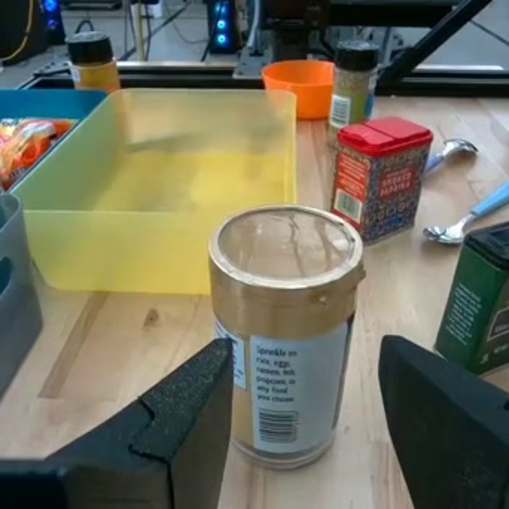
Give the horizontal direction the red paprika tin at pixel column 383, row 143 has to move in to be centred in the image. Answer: Left
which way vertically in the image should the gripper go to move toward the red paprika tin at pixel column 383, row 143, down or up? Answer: Up
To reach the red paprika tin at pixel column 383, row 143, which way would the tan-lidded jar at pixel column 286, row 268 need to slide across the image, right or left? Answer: Right
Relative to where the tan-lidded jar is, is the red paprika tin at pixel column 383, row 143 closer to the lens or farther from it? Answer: Farther
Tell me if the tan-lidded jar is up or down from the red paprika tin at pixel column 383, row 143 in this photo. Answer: Down
